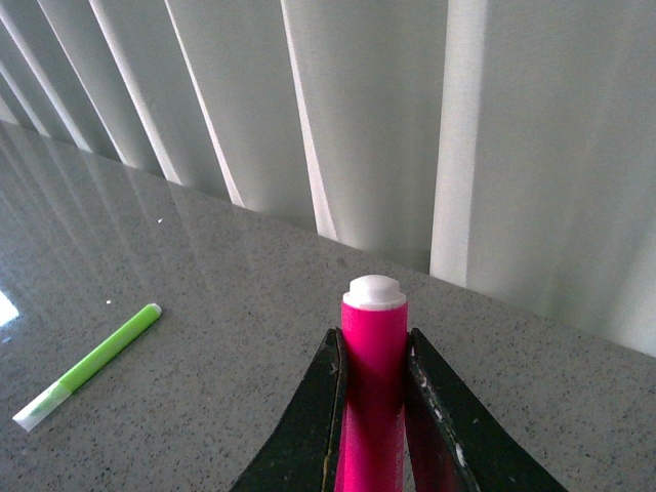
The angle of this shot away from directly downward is 53 deg.
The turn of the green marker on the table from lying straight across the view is 56 deg.
